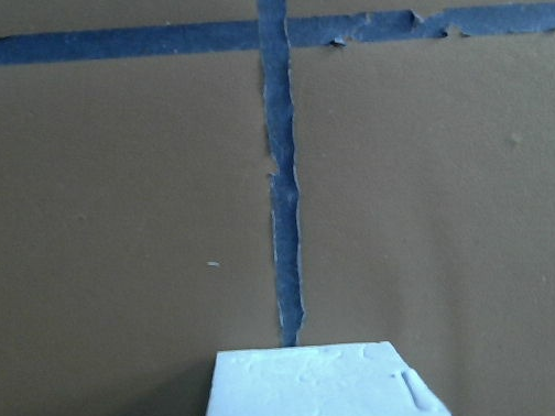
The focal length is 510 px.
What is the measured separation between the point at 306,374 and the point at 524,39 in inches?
5.21

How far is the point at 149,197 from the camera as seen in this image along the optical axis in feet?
0.567

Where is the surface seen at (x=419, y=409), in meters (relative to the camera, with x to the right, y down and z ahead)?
(0.034, 0.049, 0.126)

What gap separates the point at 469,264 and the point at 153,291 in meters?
0.109

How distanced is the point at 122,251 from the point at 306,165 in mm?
69

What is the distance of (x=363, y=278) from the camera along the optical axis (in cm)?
17.7

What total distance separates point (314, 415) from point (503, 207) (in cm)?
9.9

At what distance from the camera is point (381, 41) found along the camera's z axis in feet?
0.560

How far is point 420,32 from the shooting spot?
0.560 feet

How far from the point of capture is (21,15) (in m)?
0.167

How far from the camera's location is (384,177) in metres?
0.174

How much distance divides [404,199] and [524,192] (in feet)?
0.137

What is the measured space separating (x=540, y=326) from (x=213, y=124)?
0.134 m

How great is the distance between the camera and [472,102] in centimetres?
17.3

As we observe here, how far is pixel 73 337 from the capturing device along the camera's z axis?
17.6 centimetres

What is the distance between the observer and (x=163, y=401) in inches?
7.01

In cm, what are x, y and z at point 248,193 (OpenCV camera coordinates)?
(-1.0, -0.5, 17.3)

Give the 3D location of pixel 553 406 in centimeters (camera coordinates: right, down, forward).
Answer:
(9.8, 7.0, 18.2)
